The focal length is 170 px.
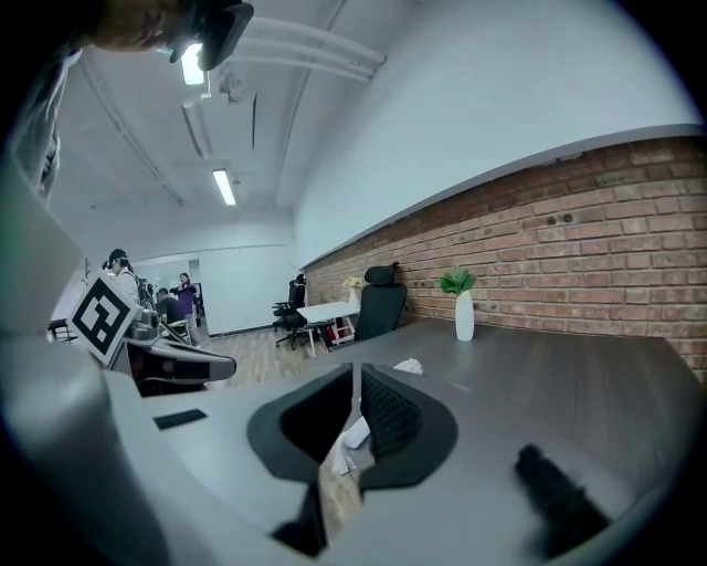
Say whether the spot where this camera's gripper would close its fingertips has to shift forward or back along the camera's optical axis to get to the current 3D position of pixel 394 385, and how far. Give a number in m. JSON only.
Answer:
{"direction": "back", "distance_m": 0.028}

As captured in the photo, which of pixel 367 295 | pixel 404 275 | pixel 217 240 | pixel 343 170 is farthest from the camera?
pixel 217 240

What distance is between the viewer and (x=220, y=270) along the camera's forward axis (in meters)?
3.281

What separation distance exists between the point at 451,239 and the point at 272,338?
343.3 cm

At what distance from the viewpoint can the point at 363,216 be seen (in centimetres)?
130.5

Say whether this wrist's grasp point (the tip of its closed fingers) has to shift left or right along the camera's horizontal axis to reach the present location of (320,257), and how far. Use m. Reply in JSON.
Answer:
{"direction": "left", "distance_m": 0.557}

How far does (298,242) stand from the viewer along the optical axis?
3640 millimetres

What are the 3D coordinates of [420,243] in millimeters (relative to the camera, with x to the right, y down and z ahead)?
(403, -246, 1030)

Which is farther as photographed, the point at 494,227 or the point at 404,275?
the point at 404,275

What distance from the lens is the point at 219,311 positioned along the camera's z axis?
3.243 m

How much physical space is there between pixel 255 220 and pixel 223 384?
3586 mm

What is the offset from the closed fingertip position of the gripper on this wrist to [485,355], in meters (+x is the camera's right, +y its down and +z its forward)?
(0.439, 0.196, 0.353)

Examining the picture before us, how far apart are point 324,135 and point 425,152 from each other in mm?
1938

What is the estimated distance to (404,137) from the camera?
814 millimetres

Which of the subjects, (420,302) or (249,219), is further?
(249,219)

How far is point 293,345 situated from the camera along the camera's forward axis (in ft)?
8.384

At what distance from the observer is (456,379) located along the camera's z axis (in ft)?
1.267

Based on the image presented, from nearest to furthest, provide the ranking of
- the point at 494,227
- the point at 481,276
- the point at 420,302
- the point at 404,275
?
the point at 494,227
the point at 481,276
the point at 420,302
the point at 404,275

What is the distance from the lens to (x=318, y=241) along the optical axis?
2.381m

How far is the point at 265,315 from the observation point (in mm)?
3737

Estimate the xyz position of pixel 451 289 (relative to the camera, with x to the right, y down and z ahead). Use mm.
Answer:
(372, 29, 617)

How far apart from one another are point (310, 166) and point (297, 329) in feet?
9.731

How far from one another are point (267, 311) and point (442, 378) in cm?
416.6

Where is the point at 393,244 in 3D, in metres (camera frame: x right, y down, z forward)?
(0.275, -0.283, 1.248)

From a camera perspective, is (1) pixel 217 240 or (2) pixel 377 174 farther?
(1) pixel 217 240

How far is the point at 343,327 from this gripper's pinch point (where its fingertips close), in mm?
1507

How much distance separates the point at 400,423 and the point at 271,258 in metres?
4.362
